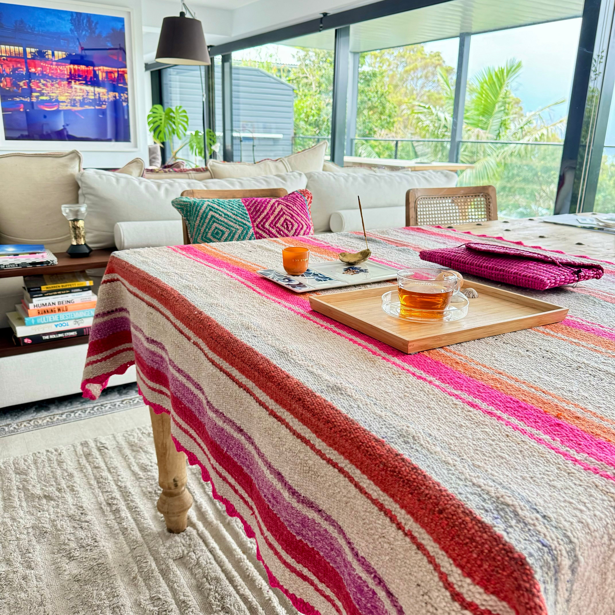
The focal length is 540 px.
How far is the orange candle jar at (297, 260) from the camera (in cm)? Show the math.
Edges: (295, 246), (295, 275)
Actual size ≈ 5.1 cm
Size in the image = 275 - 246 = 29 px
Depth = focal length · actual size / size in the image = 540 · 5.1 / 29 = 95.0 cm
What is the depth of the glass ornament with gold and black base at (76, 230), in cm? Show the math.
Edges: (73, 203), (79, 257)
Actual size ≈ 21.4 cm
Size in the image = √((79 - 73)² + (257 - 203)²) = 54 px
Depth = focal length · actual size / size in the image = 540 · 21.4 / 54 = 214.0 cm
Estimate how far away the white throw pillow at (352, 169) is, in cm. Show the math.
Edges: (322, 165), (374, 171)
Actual size ≈ 30.4 cm
Size in the image = √((374 - 322)² + (171 - 165)²) = 52 px
Depth = focal length · actual size / size in the image = 540 · 30.4 / 52 = 315.7 cm
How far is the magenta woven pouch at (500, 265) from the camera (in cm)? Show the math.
Edges: (422, 250), (586, 279)
Actual size ≈ 29.6 cm
Size in the image = √((586 - 422)² + (279 - 250)²) = 167 px
Depth = focal length · actual size / size in the image = 540 · 29.6 / 167 = 95.7 cm
